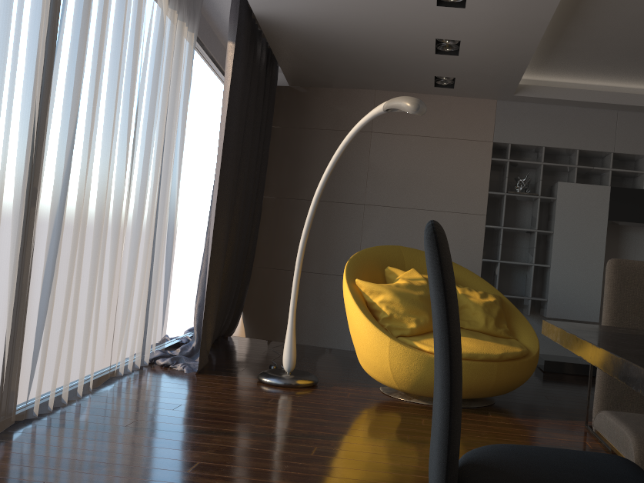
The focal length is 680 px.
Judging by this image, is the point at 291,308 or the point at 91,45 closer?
the point at 91,45

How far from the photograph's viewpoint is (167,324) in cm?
554

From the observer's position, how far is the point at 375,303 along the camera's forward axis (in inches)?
170

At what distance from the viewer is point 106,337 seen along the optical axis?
3.99 metres

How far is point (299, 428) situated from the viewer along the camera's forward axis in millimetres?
3448

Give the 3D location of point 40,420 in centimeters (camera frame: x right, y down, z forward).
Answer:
(-128, 82, 328)

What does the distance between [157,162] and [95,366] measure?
1.37 meters

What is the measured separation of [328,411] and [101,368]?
1.31m

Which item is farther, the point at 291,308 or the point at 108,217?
the point at 291,308

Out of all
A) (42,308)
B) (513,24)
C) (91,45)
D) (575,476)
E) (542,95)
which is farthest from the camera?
(542,95)

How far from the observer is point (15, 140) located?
2.85m

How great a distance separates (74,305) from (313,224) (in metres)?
3.29

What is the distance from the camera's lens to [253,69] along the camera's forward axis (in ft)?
18.3

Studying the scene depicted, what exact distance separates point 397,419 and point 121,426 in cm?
144

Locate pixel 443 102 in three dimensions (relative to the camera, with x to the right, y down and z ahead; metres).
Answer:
(1.16, -1.32, 6.35)

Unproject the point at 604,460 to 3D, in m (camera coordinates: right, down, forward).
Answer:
(0.62, 0.48, 1.43)

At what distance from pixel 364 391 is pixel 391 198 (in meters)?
2.40

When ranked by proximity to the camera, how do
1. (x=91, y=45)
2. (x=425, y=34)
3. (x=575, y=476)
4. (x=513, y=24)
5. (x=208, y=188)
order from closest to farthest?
(x=575, y=476)
(x=91, y=45)
(x=513, y=24)
(x=425, y=34)
(x=208, y=188)

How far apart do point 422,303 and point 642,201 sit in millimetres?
2962

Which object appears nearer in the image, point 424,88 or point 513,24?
point 513,24

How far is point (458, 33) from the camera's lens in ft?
15.2

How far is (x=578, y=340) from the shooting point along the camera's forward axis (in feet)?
4.54

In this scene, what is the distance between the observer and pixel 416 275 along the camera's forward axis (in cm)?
469
